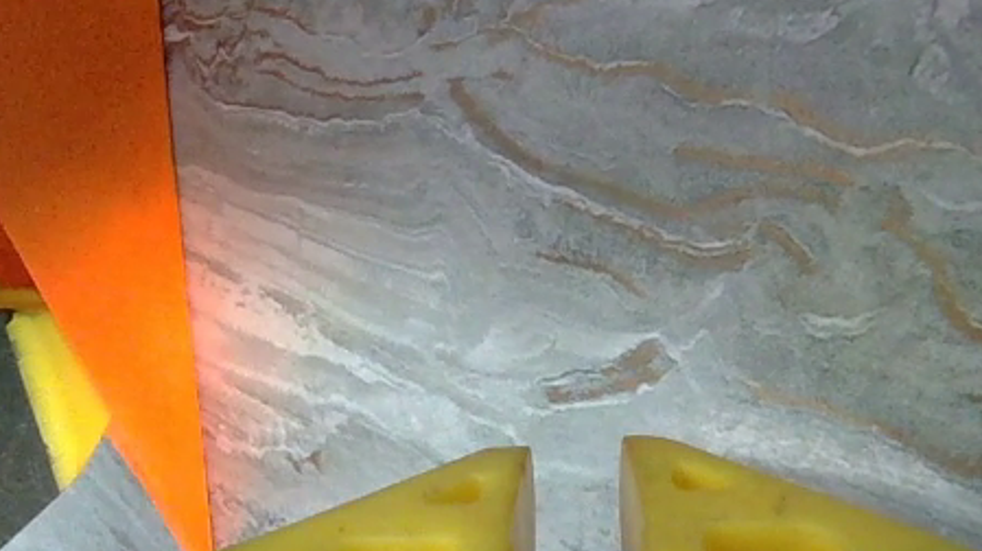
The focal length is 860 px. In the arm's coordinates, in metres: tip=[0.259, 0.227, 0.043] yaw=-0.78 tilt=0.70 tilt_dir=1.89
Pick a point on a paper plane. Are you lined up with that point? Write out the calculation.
Paper plane: pixel (44, 75)
Where the gripper would land if lowered vertically: (702, 396)
Offset right in the picture ≈ -0.120 m
Offset up in the picture ≈ 0.043 m
Picture right, in the arm's axes = (cos(yaw), sin(yaw)) = (cos(-0.78), sin(-0.78)) = (0.711, -0.703)
Picture up, in the arm's axes = (-sin(yaw), cos(yaw)) = (0.703, 0.711)
Move = offset right × picture right + offset up × picture up = -0.120 × (0.711, -0.703) + 0.043 × (0.703, 0.711) = (-0.055, 0.115) m
New position = tip + move = (0.259, 0.227) + (-0.055, 0.115) = (0.204, 0.342) m
Distance to move = √((-0.055)² + 0.115²) = 0.127 m
Lined up (within 0.02 m)? 0.127 ≥ 0.02, so no
